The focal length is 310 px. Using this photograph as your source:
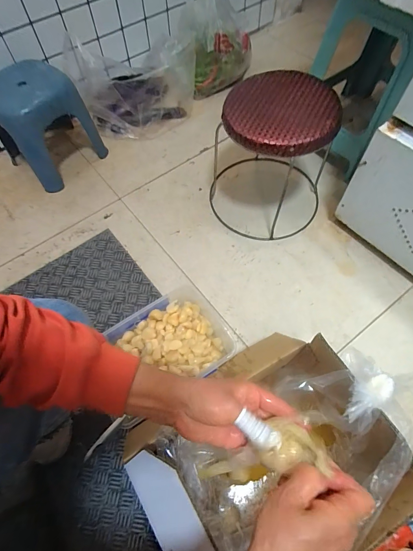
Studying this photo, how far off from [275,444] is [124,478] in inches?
20.82

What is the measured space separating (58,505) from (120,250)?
64.9cm

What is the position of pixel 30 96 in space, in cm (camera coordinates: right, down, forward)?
(-51.3, -51.7, 89.7)

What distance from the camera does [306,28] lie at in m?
1.57

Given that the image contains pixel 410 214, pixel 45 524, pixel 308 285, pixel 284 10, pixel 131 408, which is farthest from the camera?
pixel 284 10

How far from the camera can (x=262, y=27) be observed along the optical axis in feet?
4.95

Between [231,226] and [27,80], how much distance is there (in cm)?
73.6

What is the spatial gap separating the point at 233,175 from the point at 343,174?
0.37 metres

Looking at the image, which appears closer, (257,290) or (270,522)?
(270,522)

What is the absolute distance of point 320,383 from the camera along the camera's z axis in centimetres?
44.5

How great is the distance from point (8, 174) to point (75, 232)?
0.36 metres

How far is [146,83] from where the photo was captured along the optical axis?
102.0 cm

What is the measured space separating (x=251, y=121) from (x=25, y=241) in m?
0.75

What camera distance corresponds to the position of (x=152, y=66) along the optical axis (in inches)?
42.91

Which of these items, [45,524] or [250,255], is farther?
[250,255]

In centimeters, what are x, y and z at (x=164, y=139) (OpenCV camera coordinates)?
(-15.7, -50.1, 115.2)

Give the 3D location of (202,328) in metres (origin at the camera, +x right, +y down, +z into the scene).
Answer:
(-0.011, 0.134, 0.757)

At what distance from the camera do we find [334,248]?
3.093 ft

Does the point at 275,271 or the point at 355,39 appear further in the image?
the point at 355,39

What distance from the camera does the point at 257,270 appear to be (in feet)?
2.96

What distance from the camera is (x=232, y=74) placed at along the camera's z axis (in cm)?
122.5

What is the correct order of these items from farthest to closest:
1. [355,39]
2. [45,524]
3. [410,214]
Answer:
[355,39] → [410,214] → [45,524]

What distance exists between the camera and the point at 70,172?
3.565ft
